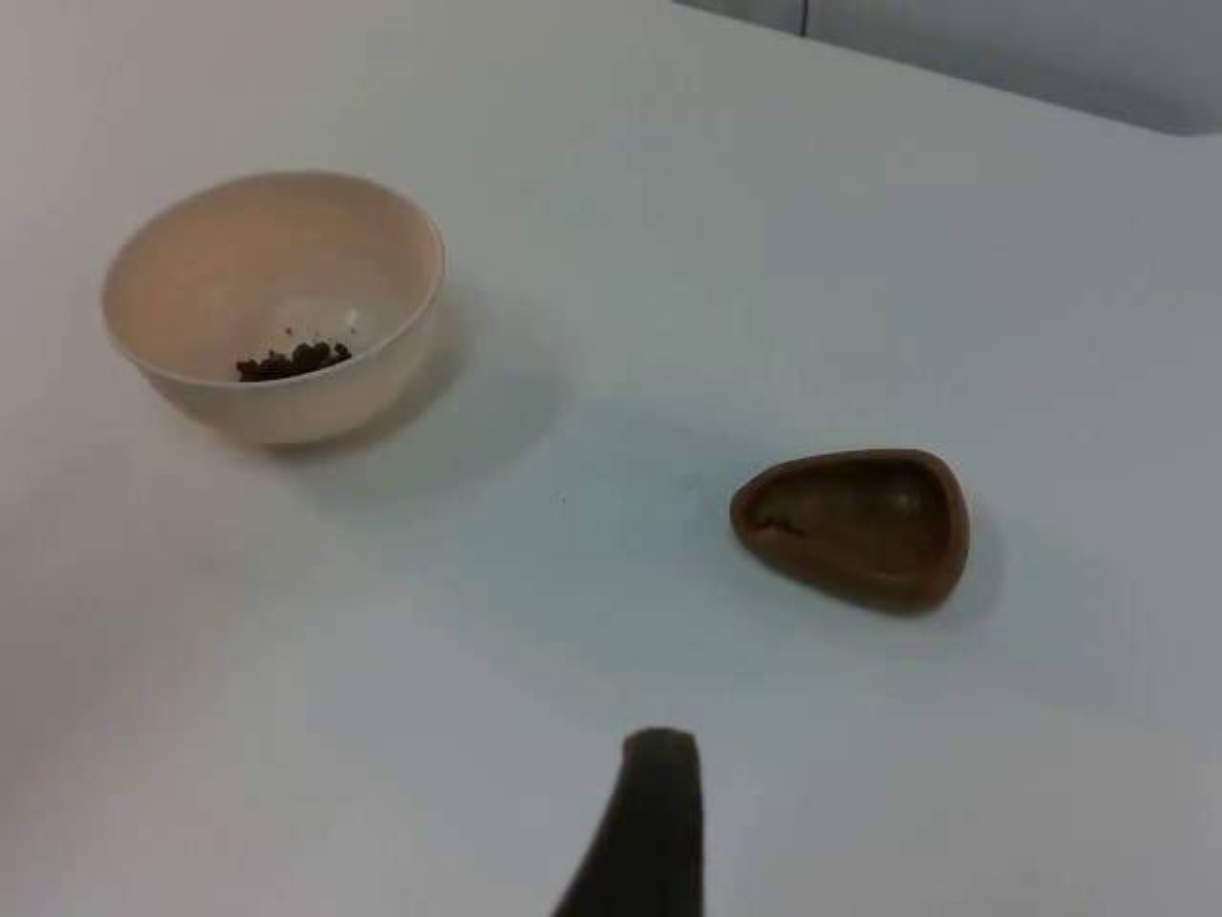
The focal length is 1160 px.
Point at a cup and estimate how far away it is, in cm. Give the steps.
Location: (854, 526)
Opposite edges: (734, 532), (969, 532)
Apparent size = 969 - 734 = 235 px
Physical size: about 9.1 cm
Distance from the camera = focal length * physical size / apparent size = 1160 * 9.1 / 235 = 44.9 cm
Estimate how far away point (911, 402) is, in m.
0.538
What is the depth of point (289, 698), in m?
0.441
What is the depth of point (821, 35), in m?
0.774
